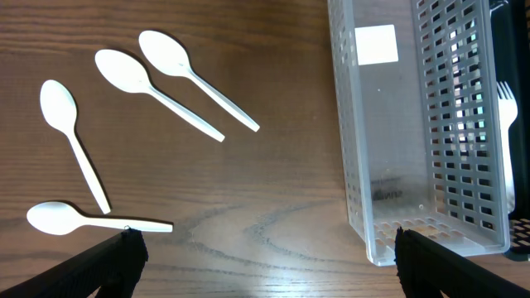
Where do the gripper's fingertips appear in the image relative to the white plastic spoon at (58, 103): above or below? below
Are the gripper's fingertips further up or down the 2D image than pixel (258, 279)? up
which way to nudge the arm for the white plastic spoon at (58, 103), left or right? left
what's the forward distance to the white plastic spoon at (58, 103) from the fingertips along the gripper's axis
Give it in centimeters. around 22.9 cm
